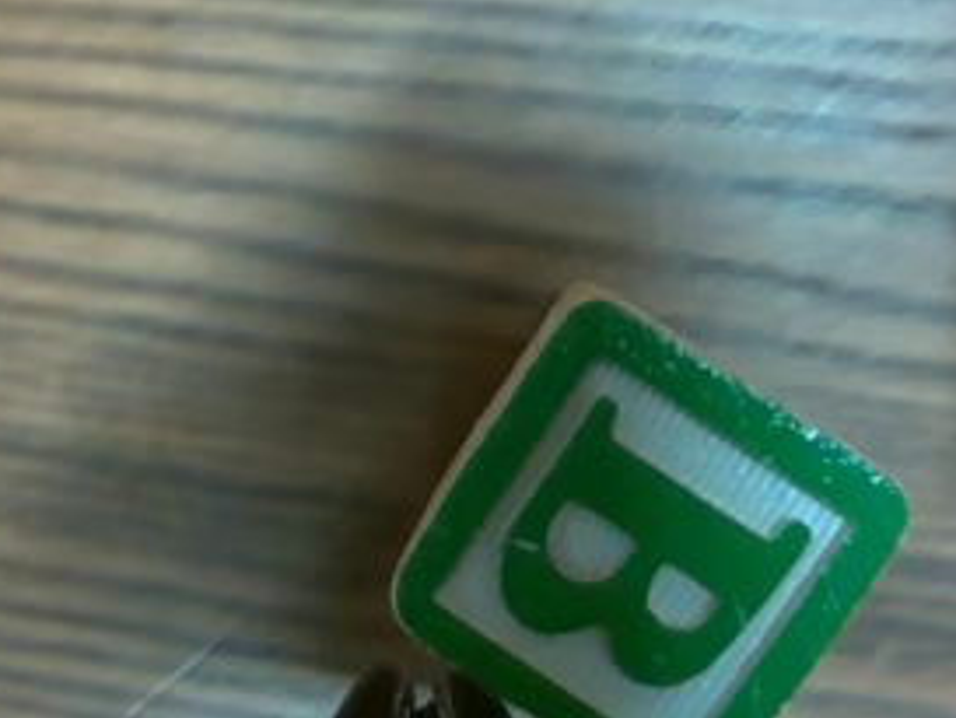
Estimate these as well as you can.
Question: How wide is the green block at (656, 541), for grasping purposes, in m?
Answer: 0.031 meters

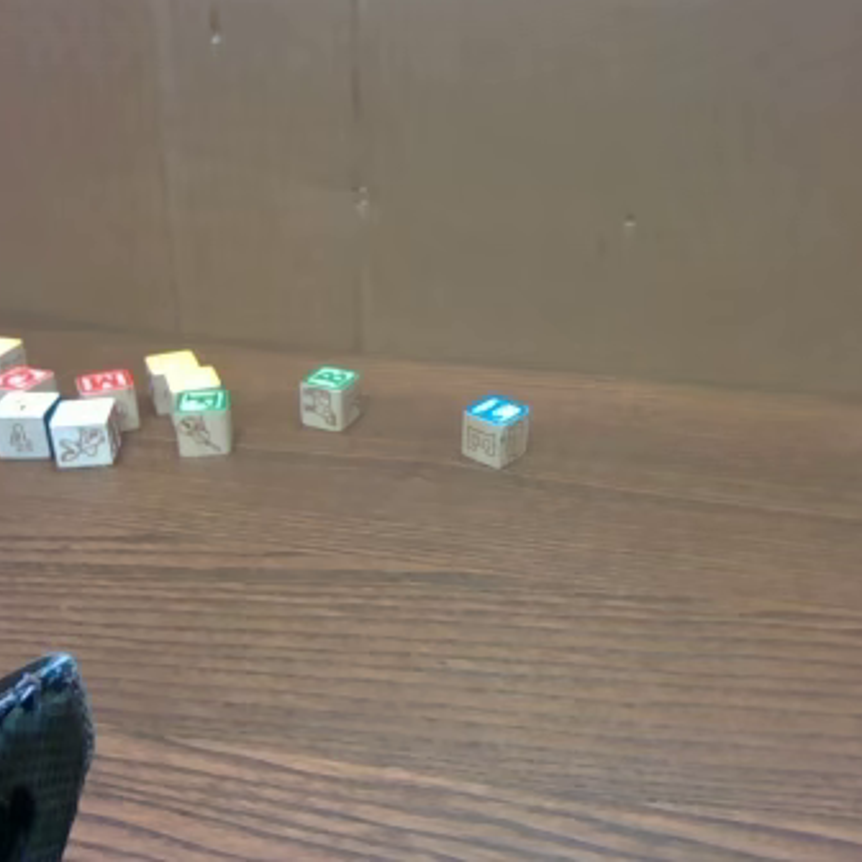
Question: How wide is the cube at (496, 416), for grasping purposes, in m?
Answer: 0.037 meters

